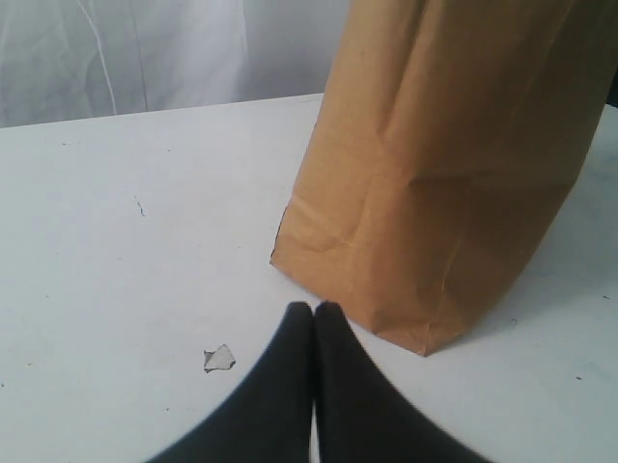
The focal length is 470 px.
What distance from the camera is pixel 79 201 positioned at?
1.560 feet

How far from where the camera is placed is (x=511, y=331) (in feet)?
1.15

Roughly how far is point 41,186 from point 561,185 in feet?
1.57

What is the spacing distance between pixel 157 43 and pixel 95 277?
1.389 ft

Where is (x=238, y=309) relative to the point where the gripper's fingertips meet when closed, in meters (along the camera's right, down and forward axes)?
(-0.053, 0.042, 0.235)

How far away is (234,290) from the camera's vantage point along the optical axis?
37.3cm

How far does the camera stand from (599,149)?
2.165 feet

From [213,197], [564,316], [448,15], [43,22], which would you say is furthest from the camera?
[43,22]

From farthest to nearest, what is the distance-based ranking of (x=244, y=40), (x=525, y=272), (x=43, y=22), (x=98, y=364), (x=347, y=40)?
(x=244, y=40) > (x=43, y=22) > (x=525, y=272) > (x=98, y=364) > (x=347, y=40)

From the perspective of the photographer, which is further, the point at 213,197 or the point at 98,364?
the point at 213,197

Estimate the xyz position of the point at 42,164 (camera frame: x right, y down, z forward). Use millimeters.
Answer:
(-296, -51, 536)

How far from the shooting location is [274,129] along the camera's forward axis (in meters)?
0.66

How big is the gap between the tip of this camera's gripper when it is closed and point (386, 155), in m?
0.18

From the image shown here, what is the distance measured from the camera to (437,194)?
283 millimetres

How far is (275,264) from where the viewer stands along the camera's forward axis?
38.5 cm

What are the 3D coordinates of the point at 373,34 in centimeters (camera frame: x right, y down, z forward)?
(3.5, -9.3, 25.4)

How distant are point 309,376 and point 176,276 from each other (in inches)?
12.48

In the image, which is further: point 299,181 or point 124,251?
point 124,251

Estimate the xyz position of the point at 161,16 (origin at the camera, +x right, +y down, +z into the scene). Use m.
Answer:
(-0.203, -0.269, 0.667)

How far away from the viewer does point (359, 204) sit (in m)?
0.31

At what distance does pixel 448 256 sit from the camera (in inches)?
12.10

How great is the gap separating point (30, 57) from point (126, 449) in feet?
1.85

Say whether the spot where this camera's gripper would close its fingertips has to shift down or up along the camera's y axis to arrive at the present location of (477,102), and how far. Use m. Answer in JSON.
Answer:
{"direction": "up", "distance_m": 0.089}

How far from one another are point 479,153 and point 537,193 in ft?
0.21

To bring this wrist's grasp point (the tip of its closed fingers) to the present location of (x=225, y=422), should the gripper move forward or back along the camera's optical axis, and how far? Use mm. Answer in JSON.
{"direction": "back", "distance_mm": 51}

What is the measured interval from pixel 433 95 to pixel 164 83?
55.9 cm
